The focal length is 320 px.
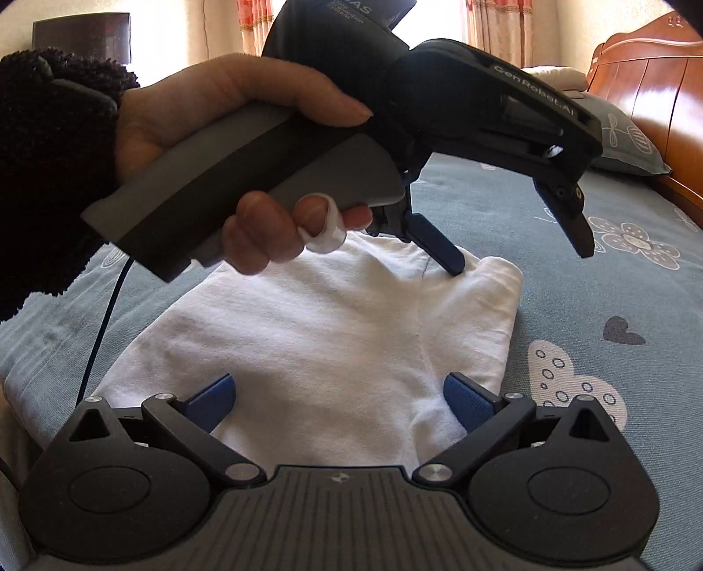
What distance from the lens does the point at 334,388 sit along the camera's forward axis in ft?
0.462

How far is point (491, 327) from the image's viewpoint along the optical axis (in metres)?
0.172

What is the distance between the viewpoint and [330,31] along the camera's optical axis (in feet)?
0.300

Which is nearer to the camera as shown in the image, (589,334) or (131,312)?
(589,334)

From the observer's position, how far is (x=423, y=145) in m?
0.132

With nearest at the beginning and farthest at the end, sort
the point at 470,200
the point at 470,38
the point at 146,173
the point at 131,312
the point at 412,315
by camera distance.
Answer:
the point at 146,173 < the point at 412,315 < the point at 131,312 < the point at 470,200 < the point at 470,38

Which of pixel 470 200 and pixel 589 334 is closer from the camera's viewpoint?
pixel 589 334

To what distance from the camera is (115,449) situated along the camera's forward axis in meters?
0.052

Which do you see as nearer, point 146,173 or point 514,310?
point 146,173

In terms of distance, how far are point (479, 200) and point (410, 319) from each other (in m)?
0.320

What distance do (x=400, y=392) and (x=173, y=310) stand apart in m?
0.150

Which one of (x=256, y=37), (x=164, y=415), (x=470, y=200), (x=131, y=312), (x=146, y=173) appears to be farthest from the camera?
(x=256, y=37)

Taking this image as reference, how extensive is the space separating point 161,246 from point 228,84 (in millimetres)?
64

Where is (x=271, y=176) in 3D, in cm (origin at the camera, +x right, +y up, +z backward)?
(-2.5, 4.5, -11.0)

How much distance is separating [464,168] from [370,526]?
2.063 ft

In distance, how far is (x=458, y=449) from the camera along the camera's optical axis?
6.4 cm

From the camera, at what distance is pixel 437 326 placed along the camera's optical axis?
17.0cm

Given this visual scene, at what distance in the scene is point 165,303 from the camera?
260 millimetres

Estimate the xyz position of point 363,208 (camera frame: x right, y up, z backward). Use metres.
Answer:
(0.010, 0.038, -0.132)

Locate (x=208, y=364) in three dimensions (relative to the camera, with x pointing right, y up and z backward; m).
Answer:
(-0.069, -0.033, -0.161)

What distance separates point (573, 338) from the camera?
7.35 inches

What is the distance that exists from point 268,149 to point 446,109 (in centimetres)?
6.9

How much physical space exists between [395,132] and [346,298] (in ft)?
0.333
